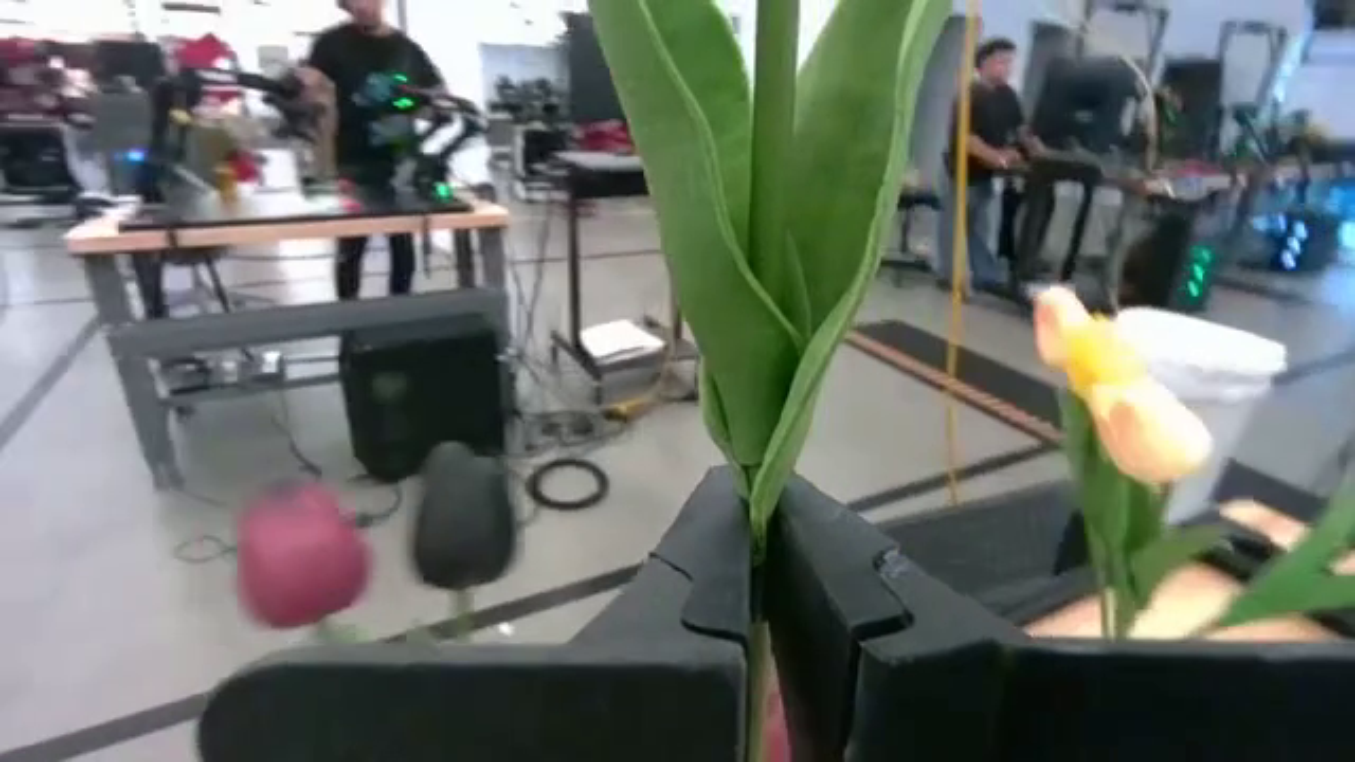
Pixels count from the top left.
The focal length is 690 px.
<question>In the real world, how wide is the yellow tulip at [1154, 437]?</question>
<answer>3.5 cm</answer>
